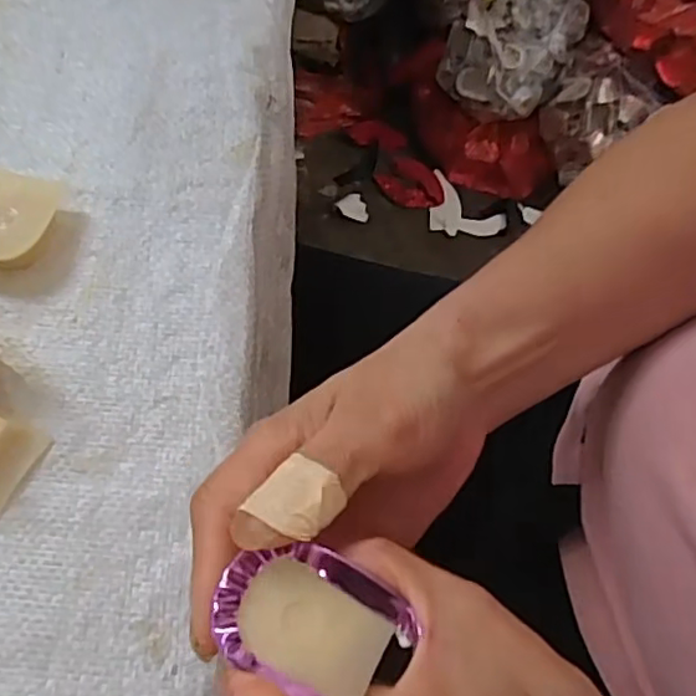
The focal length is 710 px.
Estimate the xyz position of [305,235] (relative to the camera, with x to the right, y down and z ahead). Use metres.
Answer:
(-0.072, -0.179, 1.161)

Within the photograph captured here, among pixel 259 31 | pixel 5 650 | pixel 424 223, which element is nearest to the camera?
pixel 5 650

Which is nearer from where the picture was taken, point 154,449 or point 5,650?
point 5,650

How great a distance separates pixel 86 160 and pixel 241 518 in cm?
21.1

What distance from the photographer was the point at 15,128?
329 mm

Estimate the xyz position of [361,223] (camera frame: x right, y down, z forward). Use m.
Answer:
(0.018, -0.202, 1.189)

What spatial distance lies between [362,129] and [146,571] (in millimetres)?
1112

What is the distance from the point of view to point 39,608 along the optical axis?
9.33 inches

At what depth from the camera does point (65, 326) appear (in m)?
0.287

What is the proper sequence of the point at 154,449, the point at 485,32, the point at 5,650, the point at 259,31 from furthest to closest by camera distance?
1. the point at 485,32
2. the point at 259,31
3. the point at 154,449
4. the point at 5,650

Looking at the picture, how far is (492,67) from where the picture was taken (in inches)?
43.60

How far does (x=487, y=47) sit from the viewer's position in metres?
1.094

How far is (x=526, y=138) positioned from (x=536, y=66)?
0.391 ft

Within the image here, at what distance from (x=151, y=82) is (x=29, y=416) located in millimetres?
176

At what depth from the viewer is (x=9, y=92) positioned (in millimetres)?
339

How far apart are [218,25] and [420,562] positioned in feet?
0.942

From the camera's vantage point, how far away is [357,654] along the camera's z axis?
0.184 meters

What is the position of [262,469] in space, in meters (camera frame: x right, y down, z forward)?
(-0.026, 0.036, 0.209)

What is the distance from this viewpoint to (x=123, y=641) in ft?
0.772

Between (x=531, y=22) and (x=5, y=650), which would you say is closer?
(x=5, y=650)

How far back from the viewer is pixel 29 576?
242 millimetres

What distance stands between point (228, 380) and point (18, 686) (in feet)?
0.436
